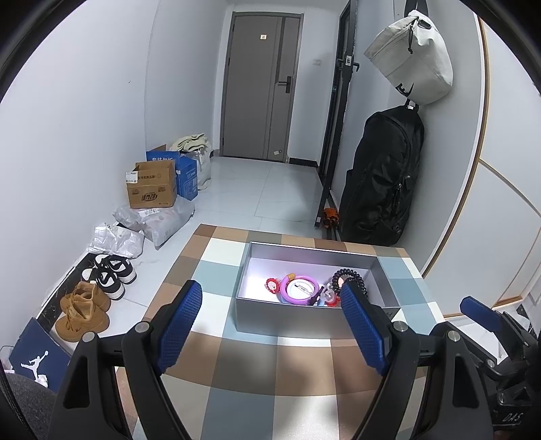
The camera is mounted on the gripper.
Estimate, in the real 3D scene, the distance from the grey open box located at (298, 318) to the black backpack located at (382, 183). Roughly 44.1 centimeters
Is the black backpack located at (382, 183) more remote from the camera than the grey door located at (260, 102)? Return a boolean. False
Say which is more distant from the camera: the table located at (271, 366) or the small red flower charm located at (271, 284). The small red flower charm
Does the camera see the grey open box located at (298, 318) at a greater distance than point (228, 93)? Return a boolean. False
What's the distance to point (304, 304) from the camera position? Roughly 24.4 centimeters
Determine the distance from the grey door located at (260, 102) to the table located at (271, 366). Roughly 253.5 centimeters
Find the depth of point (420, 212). Roughly 46.6 centimeters
